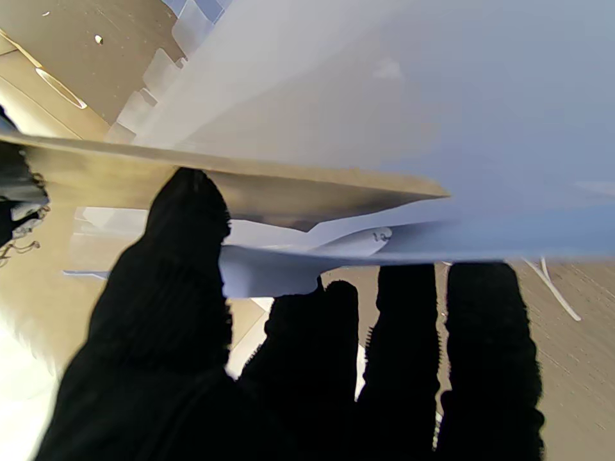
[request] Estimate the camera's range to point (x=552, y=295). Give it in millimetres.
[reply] 245
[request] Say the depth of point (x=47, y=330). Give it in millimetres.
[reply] 395
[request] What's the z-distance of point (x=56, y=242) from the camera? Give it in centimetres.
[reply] 47.4
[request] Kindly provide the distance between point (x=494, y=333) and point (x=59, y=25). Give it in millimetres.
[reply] 660
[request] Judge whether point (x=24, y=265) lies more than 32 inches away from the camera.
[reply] no
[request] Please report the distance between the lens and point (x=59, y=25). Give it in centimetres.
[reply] 50.2
